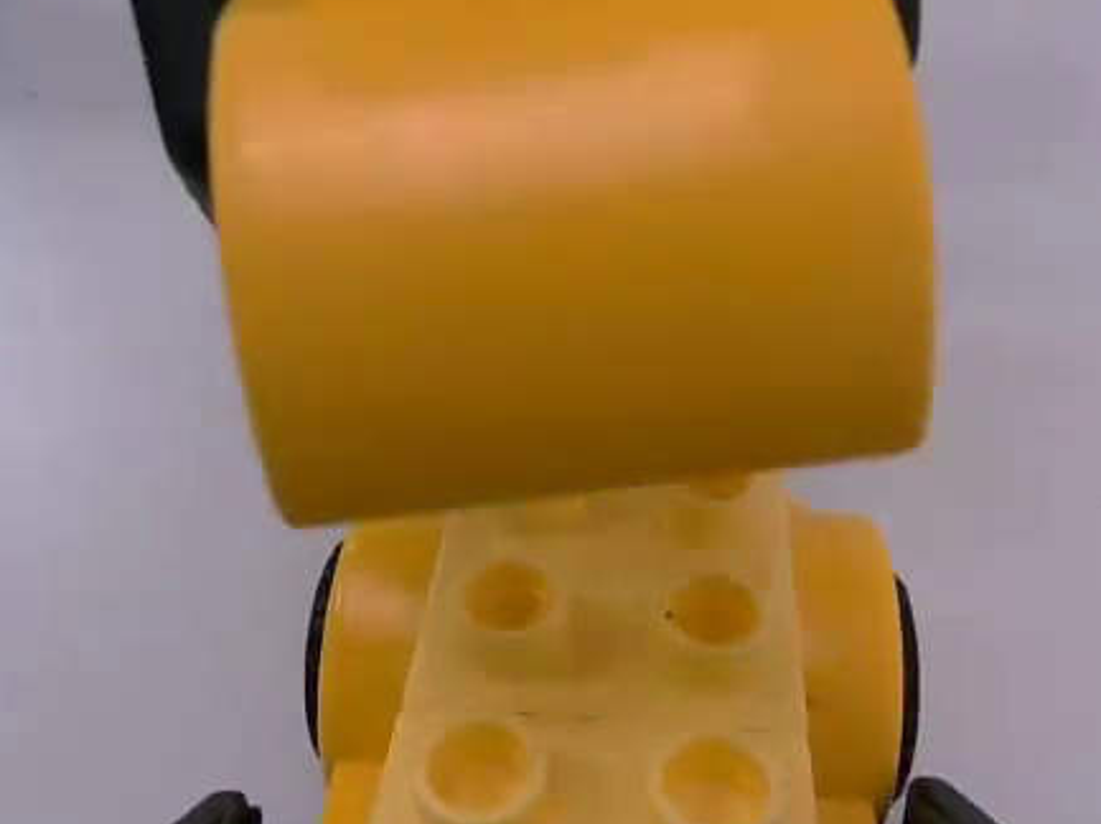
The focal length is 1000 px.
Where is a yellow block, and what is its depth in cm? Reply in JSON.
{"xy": [570, 181], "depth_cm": 4.6}
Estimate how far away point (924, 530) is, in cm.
14.6
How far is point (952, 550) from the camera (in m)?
0.143
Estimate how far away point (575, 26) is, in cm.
4.8
